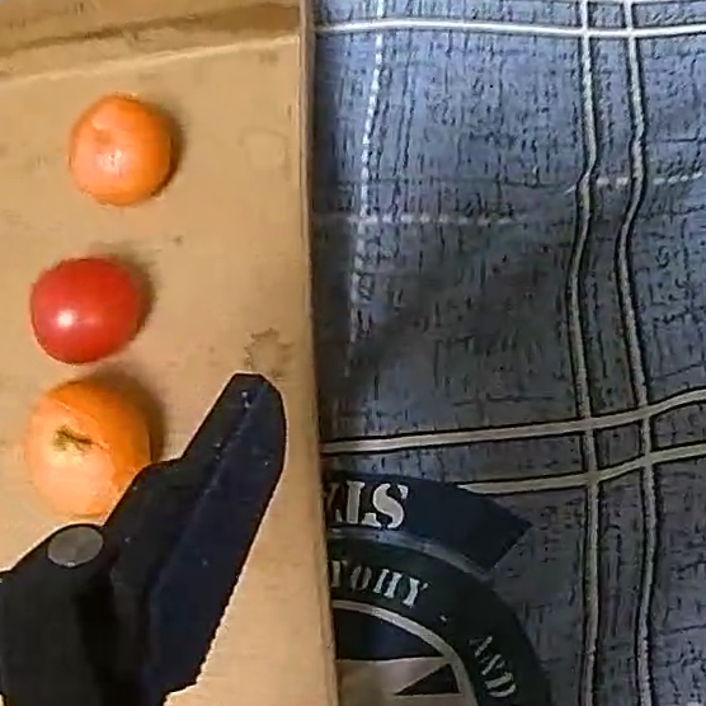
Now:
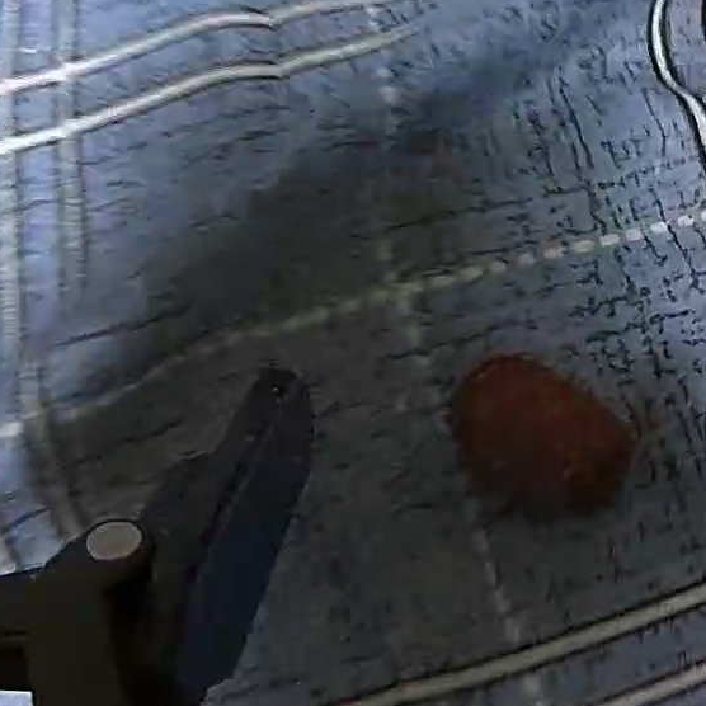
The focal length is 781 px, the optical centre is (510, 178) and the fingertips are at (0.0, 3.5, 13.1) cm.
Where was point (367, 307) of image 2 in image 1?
out of view
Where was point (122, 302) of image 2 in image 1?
[671, 139]
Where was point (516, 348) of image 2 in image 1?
out of view
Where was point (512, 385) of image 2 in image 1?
out of view
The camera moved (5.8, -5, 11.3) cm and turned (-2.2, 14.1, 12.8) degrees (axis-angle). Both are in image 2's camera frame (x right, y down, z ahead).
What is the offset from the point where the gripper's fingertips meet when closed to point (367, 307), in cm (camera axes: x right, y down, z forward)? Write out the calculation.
Same point in image 1: out of view, so can't triangulate
Depth by eye ~ 13.9 cm
Right of the camera = (x - centre x) * depth / focal length = (367 - 510) * 13.9 / 781 = -2.5 cm
Down from the camera = (y - centre y) * depth / focal length = (307 - 178) * 13.9 / 781 = 2.3 cm
Offset = (right, down, depth) - fingertips = (-2.5, 2.3, 13.9) - (0.0, 3.5, 13.1) = (-2.5, -1.2, 0.8) cm
Between the fingers? maybe
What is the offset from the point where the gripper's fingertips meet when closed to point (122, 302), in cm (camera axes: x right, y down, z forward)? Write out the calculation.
Same point in image 1: (671, 139)
Lens distortion: too large to triangulate
Depth by eye ~ 11.7 cm
Right of the camera ~ -6.4 cm
Down from the camera ~ 2.1 cm
Offset = (right, down, depth) - fingertips = (-6.4, 2.1, 11.7) - (0.0, 3.5, 13.1) = (-6.4, -1.4, -1.4) cm
Between the fingers? no
